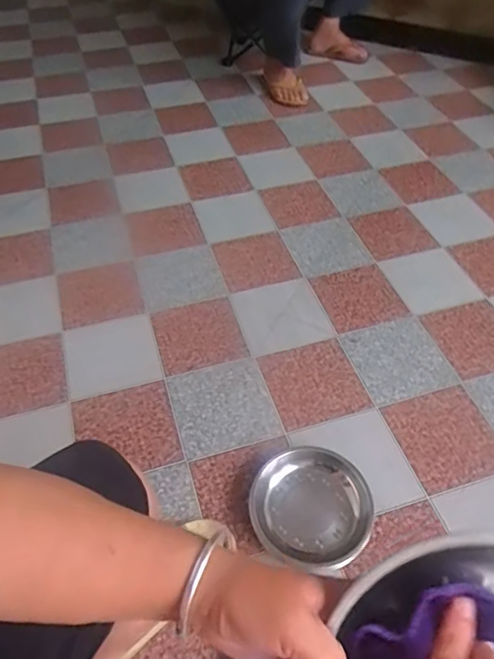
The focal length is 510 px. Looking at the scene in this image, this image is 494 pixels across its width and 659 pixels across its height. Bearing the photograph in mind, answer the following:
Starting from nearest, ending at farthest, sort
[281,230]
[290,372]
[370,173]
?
[290,372] → [281,230] → [370,173]

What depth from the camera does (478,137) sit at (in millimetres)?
1627

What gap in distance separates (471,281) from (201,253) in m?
0.644

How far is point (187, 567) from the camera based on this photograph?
310mm

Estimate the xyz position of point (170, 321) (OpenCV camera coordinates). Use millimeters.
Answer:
(-170, -18, 1127)

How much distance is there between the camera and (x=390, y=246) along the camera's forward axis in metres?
1.283

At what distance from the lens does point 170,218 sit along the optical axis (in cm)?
133.8

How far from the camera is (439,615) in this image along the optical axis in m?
0.302

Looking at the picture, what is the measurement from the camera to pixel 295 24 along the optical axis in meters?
1.501

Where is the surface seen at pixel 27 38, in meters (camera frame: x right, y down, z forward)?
(-0.854, -1.133, 1.987)

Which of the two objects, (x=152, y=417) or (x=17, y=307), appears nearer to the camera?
(x=152, y=417)

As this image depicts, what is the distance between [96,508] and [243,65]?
5.728 ft

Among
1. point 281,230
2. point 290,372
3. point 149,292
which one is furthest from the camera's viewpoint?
point 281,230

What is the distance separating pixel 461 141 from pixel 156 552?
1652mm

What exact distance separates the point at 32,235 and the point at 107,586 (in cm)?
119.3

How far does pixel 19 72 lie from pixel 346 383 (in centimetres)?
166.3

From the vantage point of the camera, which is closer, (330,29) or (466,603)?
(466,603)

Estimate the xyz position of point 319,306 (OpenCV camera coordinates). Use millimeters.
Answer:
(162, -51, 1141)

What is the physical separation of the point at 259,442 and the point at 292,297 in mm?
368

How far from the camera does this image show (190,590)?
307mm

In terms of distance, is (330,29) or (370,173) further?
(330,29)

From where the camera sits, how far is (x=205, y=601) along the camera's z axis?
0.988ft

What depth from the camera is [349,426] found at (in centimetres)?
95.7
